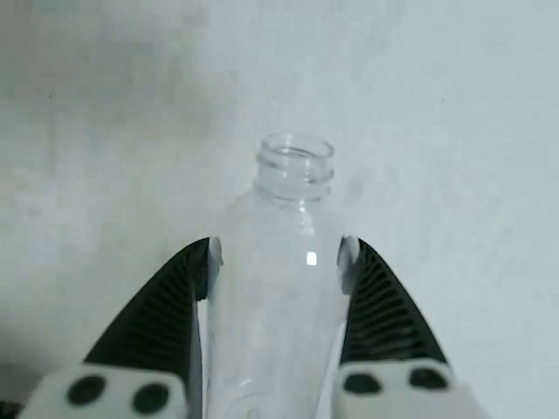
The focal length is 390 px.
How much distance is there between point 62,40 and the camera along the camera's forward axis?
0.546 feet

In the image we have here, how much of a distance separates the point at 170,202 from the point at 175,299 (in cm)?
9.6

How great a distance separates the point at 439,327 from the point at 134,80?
20.9cm

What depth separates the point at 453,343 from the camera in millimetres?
236

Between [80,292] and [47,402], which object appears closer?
[47,402]

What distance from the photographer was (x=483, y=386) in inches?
9.73

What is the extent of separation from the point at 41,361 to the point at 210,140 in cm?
13.9

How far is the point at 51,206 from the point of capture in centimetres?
18.1

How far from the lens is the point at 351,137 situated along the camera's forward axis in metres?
0.197

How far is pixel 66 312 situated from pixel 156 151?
91mm

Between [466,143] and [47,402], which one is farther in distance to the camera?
[466,143]

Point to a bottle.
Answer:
[280,298]

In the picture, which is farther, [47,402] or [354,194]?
[354,194]

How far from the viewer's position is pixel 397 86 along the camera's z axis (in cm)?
19.6

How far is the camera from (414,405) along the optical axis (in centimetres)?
7.2

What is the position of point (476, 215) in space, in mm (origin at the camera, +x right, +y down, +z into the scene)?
(106, 3, 220)

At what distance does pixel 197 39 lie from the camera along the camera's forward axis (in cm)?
17.5

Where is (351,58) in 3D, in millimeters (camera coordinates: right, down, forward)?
(31, -73, 189)
